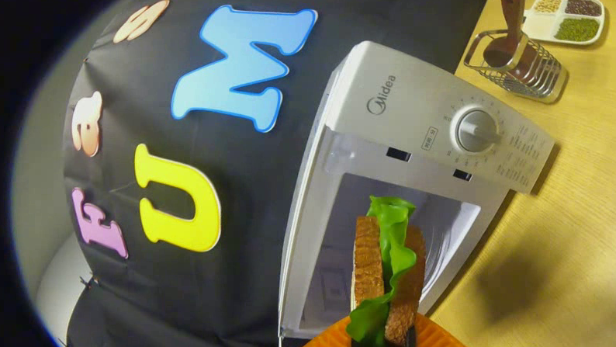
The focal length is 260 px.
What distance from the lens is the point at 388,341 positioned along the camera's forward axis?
3.40 inches

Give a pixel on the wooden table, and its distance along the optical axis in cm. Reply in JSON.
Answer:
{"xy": [578, 292], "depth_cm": 10.0}

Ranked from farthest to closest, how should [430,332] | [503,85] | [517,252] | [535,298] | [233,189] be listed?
[233,189] > [503,85] > [517,252] > [535,298] > [430,332]

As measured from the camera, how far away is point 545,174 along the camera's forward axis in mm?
199

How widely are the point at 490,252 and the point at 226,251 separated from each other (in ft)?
2.10

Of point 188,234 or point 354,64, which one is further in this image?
point 188,234

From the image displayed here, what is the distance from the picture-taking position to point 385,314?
0.311ft

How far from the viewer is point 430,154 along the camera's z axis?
7.26 inches

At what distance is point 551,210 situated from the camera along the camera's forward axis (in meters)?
0.18

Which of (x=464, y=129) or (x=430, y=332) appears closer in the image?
(x=430, y=332)

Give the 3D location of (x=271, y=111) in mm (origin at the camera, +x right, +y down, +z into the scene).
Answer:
(-92, -163, 559)

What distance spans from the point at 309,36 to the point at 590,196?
606 mm

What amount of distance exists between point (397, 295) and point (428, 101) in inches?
6.08

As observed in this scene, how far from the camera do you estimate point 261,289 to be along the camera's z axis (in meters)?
0.67

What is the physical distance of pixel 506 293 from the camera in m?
0.20

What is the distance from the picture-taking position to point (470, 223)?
0.834 feet

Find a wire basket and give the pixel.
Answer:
(520, 67)

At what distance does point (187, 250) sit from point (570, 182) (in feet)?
2.83

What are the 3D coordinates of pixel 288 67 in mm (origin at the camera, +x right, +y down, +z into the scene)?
(-62, -278, 525)

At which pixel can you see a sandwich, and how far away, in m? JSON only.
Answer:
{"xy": [385, 268], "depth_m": 0.114}
